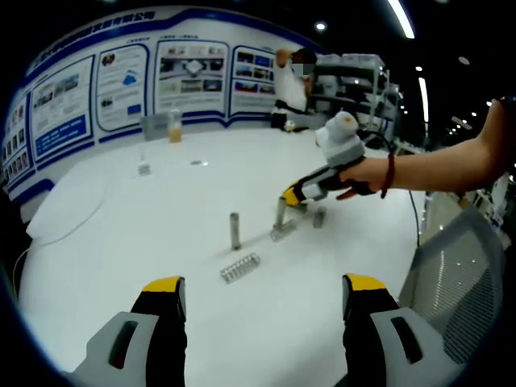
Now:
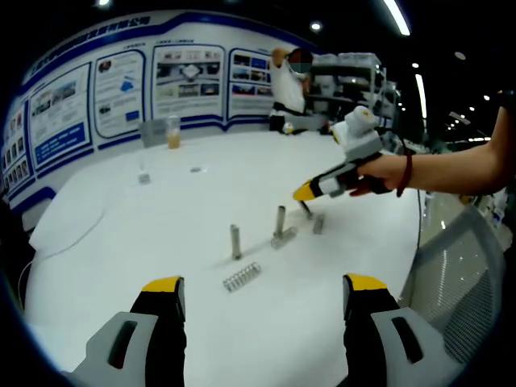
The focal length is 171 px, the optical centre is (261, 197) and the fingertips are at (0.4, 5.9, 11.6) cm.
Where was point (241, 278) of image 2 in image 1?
[239, 268]
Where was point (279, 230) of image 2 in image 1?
[279, 222]
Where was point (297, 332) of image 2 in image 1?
[296, 327]
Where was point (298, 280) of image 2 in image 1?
[298, 273]
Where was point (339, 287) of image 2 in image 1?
[338, 285]
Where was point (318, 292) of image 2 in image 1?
[317, 287]
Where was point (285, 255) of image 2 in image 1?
[285, 247]
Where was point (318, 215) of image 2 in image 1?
[318, 208]
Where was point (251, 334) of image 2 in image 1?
[250, 328]
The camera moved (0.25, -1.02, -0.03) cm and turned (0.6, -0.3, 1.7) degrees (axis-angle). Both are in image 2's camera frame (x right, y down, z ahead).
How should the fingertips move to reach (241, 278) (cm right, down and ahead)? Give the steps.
Match in image 1: (239, 268)
Lens distortion: small
With the camera's turn undone = (239, 268) rotated by (-0.6, 0.3, -1.7) degrees = (242, 271)
Disparity in y = 271 - 278 = -7 px, too small to triangulate
Depth ≈ 20.3 cm
Right of the camera ≈ -2.6 cm
Down from the camera ≈ 10.5 cm
Offset = (right, down, depth) - fingertips = (-2.6, 10.5, 20.3) - (0.4, 5.9, 11.6) = (-3.0, 4.6, 8.7) cm
Between the fingers? no
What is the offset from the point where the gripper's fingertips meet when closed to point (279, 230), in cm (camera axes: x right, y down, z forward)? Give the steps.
Match in image 1: (279, 222)
Lens distortion: small
With the camera's turn undone = (279, 222) rotated by (-0.6, 0.3, -1.7) degrees = (281, 223)
Disparity in y = 223 - 230 = -7 px, too small to triangulate
Depth ≈ 27.4 cm
Right of the camera = (x - centre x) × depth / focal length = (279 - 261) × 27.4 / 171 = 2.9 cm
Down from the camera = (y - centre y) × depth / focal length = (230 - 197) × 27.4 / 171 = 5.3 cm
Offset = (right, down, depth) - fingertips = (2.9, 5.3, 27.4) - (0.4, 5.9, 11.6) = (2.5, -0.6, 15.8) cm
Between the fingers? no
